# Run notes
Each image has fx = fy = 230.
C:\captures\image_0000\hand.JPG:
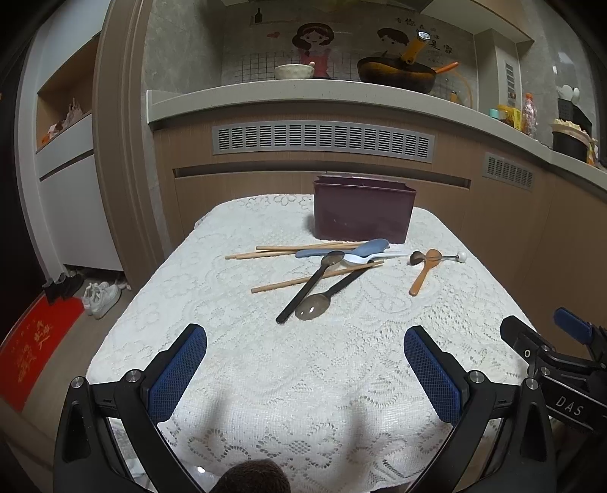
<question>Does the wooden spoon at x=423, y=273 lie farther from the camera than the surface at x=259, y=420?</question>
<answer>yes</answer>
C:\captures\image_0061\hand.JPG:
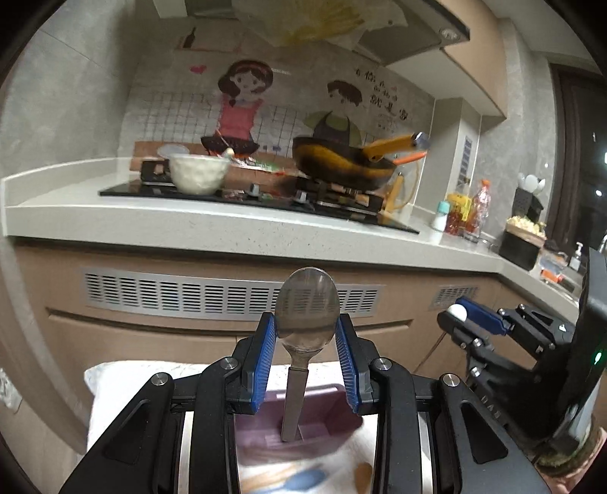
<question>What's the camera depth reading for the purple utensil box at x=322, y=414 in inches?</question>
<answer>13.3</answer>
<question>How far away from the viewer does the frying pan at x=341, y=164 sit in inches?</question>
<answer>20.4</answer>
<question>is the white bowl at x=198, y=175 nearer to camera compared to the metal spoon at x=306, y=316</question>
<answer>no</answer>
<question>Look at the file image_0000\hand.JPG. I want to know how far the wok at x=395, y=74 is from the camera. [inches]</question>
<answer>21.7</answer>
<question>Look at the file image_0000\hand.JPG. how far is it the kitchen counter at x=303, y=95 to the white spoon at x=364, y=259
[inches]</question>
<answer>16.1</answer>
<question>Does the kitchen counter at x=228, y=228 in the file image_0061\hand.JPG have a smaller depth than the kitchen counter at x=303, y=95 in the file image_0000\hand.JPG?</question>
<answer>yes</answer>
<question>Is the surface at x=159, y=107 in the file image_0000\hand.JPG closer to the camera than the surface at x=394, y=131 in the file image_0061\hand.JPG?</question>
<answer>yes</answer>
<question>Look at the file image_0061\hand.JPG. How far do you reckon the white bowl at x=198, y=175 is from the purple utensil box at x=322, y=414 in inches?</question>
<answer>18.1</answer>
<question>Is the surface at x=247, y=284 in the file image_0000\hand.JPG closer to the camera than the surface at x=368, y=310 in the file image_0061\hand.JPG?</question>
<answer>yes</answer>
